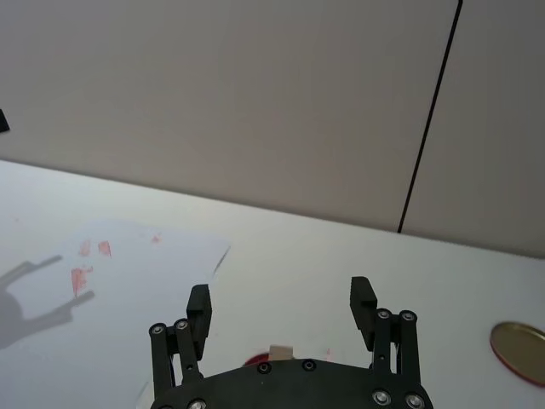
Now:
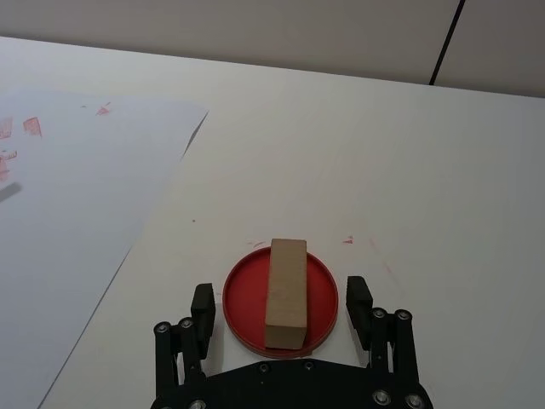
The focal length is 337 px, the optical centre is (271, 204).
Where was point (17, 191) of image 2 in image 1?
[92, 296]
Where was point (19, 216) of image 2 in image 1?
[93, 316]
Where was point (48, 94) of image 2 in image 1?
[116, 223]
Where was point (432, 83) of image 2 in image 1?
[399, 231]
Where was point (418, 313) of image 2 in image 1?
out of view
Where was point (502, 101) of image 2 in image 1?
[451, 248]
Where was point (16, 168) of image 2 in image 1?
[92, 279]
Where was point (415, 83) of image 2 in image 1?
[387, 229]
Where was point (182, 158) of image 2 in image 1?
[211, 279]
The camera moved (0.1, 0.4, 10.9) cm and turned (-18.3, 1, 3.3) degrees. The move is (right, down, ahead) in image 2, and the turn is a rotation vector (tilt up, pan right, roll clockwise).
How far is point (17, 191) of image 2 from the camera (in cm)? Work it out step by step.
Same point in image 1: (92, 296)
Lens distortion: small
With the camera's turn undone = (92, 296) rotated by (18.3, -1, -3.3) degrees = (94, 196)
Disparity in x = 94 - 17 = 77 px
Pixels from centre = 94 - 271 = -177 px
Depth = (focal length * move right - pixels from centre * move ahead) / disparity = (337 * 0.1 - (-177) * 10.9) / 77 = (33.7 - (-1929.3)) / 77 = 1963 / 77 = 25.5 cm
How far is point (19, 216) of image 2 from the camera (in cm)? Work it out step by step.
Same point in image 1: (93, 316)
Lens distortion: small
With the camera's turn undone = (93, 316) rotated by (18.3, -1, -3.3) degrees = (99, 215)
Disparity in x = 99 - 19 = 80 px
Pixels from centre = 99 - 271 = -172 px
Depth = (focal length * move right - pixels from centre * move ahead) / disparity = (337 * 0.1 - (-172) * 10.9) / 80 = (33.7 - (-1874.8)) / 80 = 1908.5 / 80 = 23.9 cm
